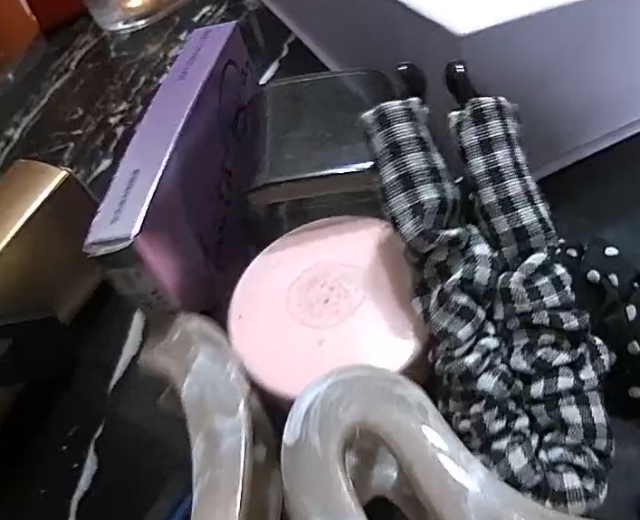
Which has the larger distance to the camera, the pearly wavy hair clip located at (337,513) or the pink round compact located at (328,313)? That would be the pink round compact.
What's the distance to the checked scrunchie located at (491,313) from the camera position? That's 101 millimeters.
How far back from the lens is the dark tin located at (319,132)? The depth is 140 millimeters.
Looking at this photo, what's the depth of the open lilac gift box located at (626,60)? That's 137 millimeters.
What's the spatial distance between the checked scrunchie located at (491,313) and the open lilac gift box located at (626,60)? Just about 96 millimeters.
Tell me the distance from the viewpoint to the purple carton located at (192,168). I'd estimate 136 millimeters.
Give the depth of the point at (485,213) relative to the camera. Around 104 millimeters.
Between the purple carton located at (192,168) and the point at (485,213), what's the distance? roughly 72 millimeters
